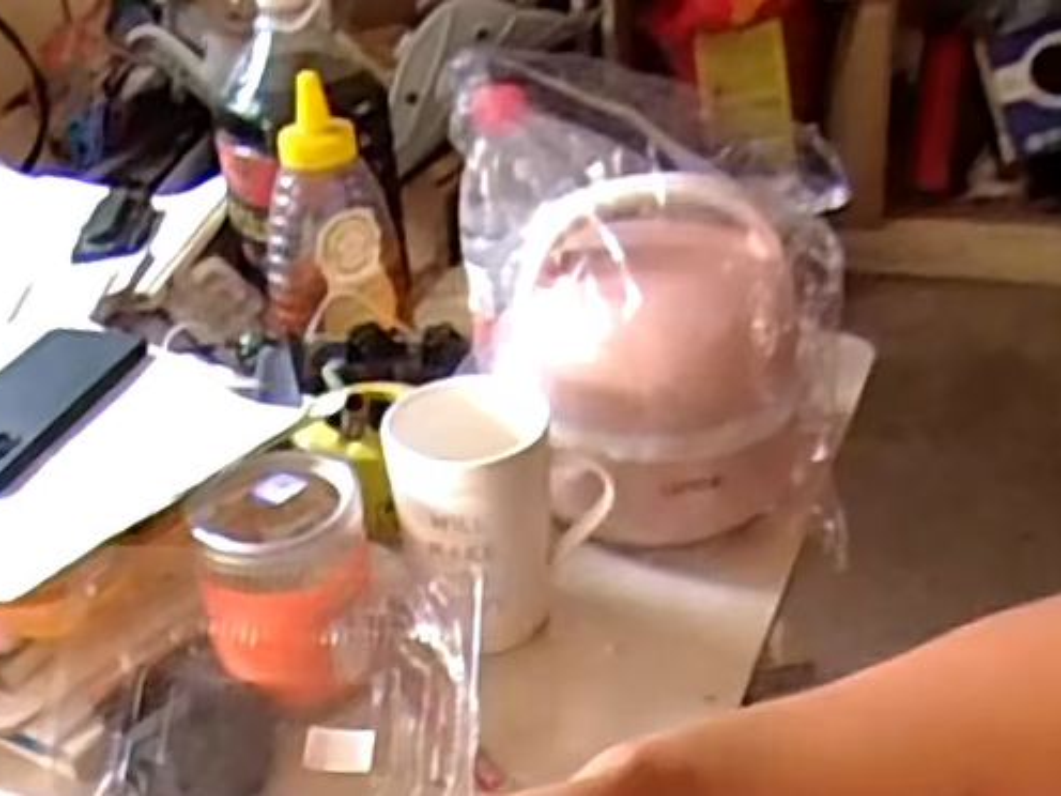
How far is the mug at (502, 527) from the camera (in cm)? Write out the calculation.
Edges: (387, 410), (546, 620)
Physical size: about 13.6 cm
Apparent size = sqrt((546 - 387)^2 + (620 - 410)^2) = 263 px
Focal length: about 1370 px
Depth = focal length * physical size / apparent size = 1370 * 13.6 / 263 = 70.8 cm
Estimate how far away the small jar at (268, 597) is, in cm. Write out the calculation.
Edges: (285, 451), (285, 708)
Physical size: about 12.7 cm
Apparent size = 708 - 451 = 257 px
Depth = focal length * physical size / apparent size = 1370 * 12.7 / 257 = 67.7 cm
